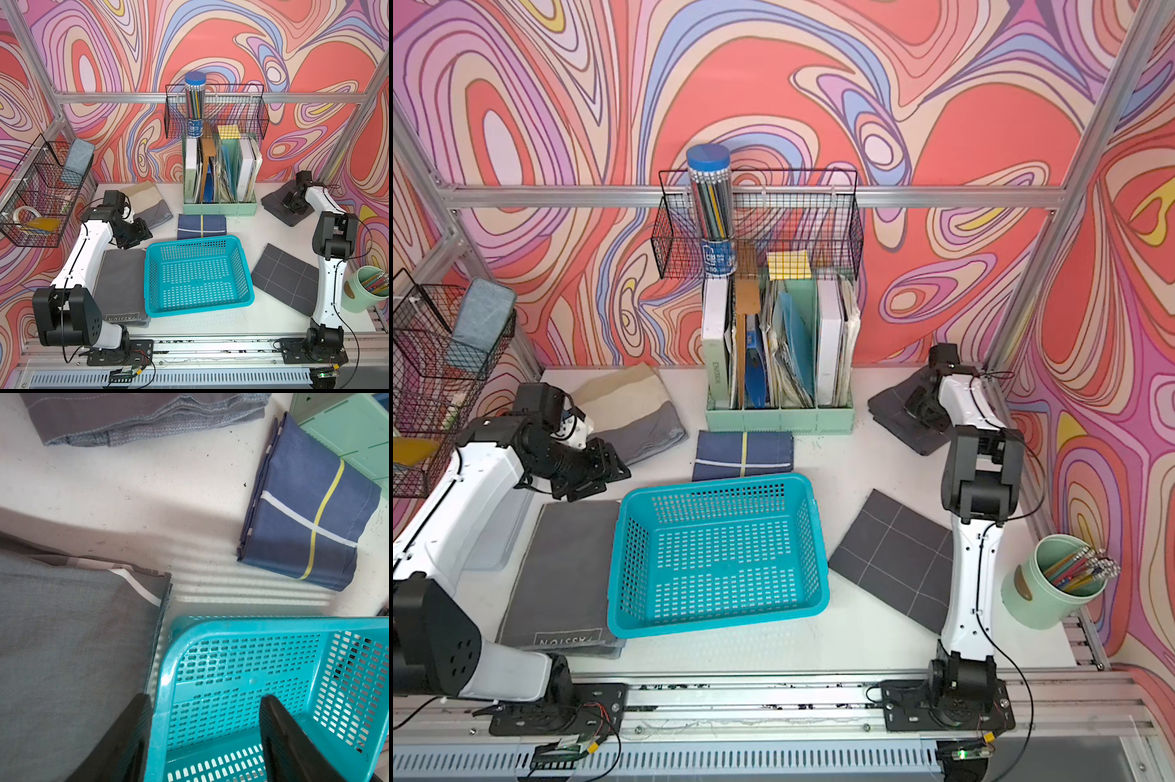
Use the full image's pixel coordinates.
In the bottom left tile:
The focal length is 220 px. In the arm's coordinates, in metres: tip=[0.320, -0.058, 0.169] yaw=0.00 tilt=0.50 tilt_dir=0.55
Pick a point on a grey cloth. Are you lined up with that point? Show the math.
Grey cloth: pixel (10, 645)
Spot straight below the gripper: (169, 649)
Offset right in the image ≈ -0.107 m
Offset up in the image ≈ -0.010 m
Image right, in the arm's axes = (cos(yaw), sin(yaw)) = (cos(0.00), sin(0.00)) = (1.000, 0.000)
Image up, in the arm's axes = (-sin(yaw), cos(yaw)) = (0.000, 1.000)
Move = offset right × image right + offset up × image up = -0.107 × (1.000, 0.000) + (-0.010) × (0.000, 1.000) = (-0.107, -0.010) m
Goal = tip + move = (0.320, -0.058) + (-0.107, -0.010) = (0.213, -0.068) m
Distance to move = √((-0.107)² + (-0.010)²) = 0.107 m
Lined up (within 0.02 m)? 0.107 ≥ 0.02, so no
